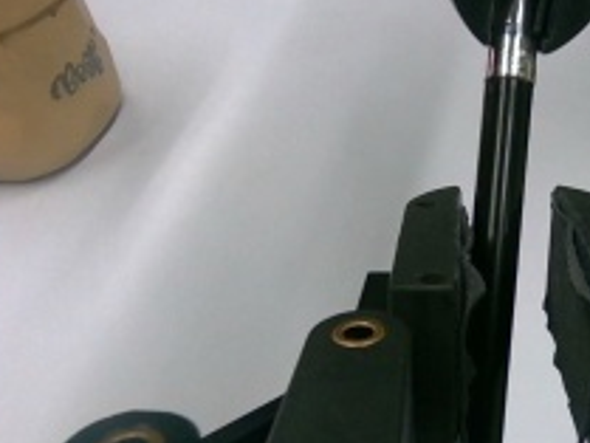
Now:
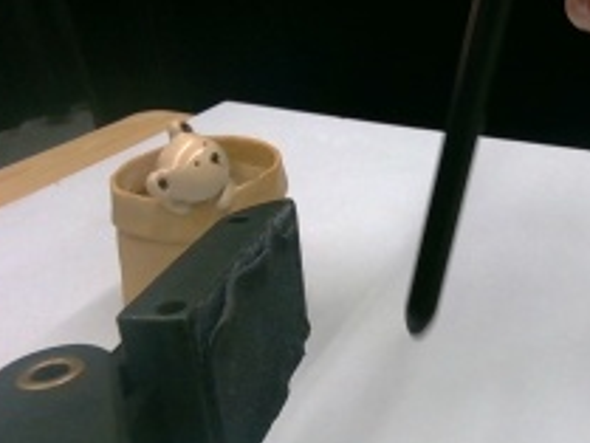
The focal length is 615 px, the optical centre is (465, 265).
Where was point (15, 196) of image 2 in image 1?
out of view
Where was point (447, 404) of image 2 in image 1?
[305, 200]
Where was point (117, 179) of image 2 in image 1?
out of view
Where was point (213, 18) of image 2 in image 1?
out of view
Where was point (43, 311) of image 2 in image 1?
out of view
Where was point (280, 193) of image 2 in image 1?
out of view
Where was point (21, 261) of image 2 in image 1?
out of view
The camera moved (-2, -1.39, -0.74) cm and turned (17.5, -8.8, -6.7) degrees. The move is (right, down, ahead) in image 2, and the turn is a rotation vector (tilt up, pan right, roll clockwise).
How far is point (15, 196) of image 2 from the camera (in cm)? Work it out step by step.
Match in image 1: out of view, so can't triangulate
Estimated depth ~ 45.5 cm
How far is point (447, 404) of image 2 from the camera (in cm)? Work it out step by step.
Match in image 1: (305, 200)
Lens distortion: small
Corrected for the turn = (305, 200) rotated by (-17.5, 8.8, 6.7) degrees = (400, 376)
Parallax in x = 400 - 447 = -47 px
Pixels from centre = 400 - 465 = -65 px
Depth = (focal length * move right - pixels from centre * move ahead) / parallax = (615 * (-2) - (-65) * (-0.74)) / (-47) = (-1230 - 48.1) / (-47) = -1278.1 / (-47) = 27.2 cm
